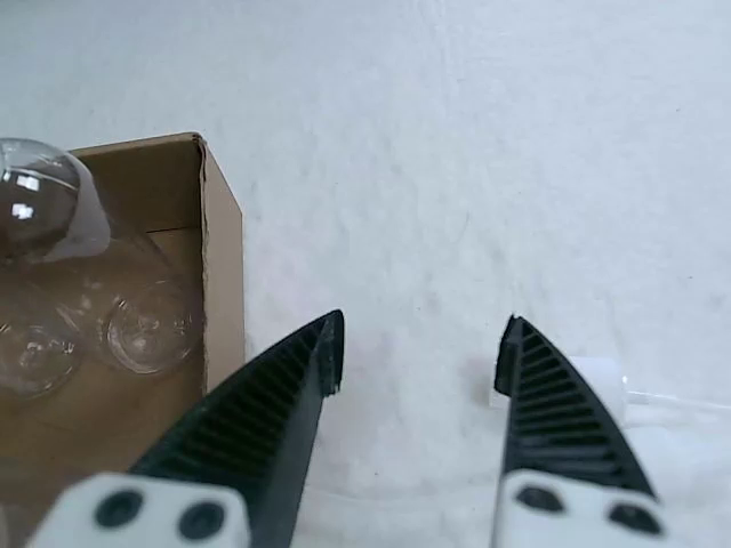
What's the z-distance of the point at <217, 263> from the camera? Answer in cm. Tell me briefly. From the viewpoint of this photo, the point at <217, 263> is 18cm away.
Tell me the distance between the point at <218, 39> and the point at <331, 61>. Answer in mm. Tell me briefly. The real-world distance between the point at <218, 39> and the point at <331, 61> is approximately 70mm.
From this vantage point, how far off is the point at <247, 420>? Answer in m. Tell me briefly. The distance from the camera to the point at <247, 420> is 0.10m.
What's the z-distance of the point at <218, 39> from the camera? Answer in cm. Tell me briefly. Relative to the camera, the point at <218, 39> sits at a depth of 29cm.
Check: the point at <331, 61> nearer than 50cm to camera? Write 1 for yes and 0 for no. 1
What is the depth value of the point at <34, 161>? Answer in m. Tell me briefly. The estimated depth of the point at <34, 161> from the camera is 0.12m.
